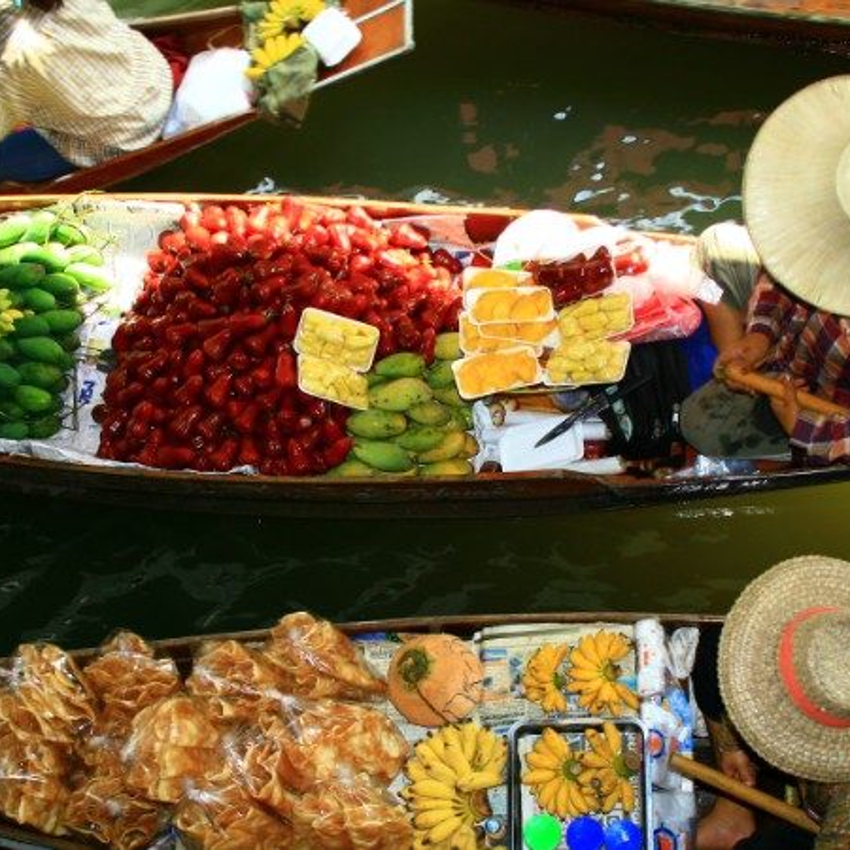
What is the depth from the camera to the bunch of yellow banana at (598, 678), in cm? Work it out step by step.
Edges: (602, 629), (602, 714)
True size parallel to the image plane ~ 31.7 cm
Size in pixels = 714 - 629 = 85 px
Focal length ~ 1200 px
Depth = focal length * true size / size in pixels = 1200 * 31.7 / 85 = 447.5 cm
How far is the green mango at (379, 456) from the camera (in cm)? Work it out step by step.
Edges: (351, 454), (413, 459)
True size parallel to the image plane ~ 27.2 cm
Size in pixels = sqrt((413 - 351)**2 + (459 - 454)**2) = 62 px
Depth = focal length * true size / size in pixels = 1200 * 27.2 / 62 = 526.5 cm
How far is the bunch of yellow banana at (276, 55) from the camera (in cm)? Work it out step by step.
Edges: (247, 75), (302, 36)
True size parallel to the image plane ~ 35.6 cm
Size in pixels = sqrt((302 - 247)**2 + (75 - 36)**2) = 67 px
Depth = focal length * true size / size in pixels = 1200 * 35.6 / 67 = 637.6 cm
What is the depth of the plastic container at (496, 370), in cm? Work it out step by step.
Edges: (454, 381), (540, 362)
True size parallel to the image plane ~ 37.5 cm
Size in pixels = sqrt((540 - 454)**2 + (381 - 362)**2) = 88 px
Depth = focal length * true size / size in pixels = 1200 * 37.5 / 88 = 511.4 cm
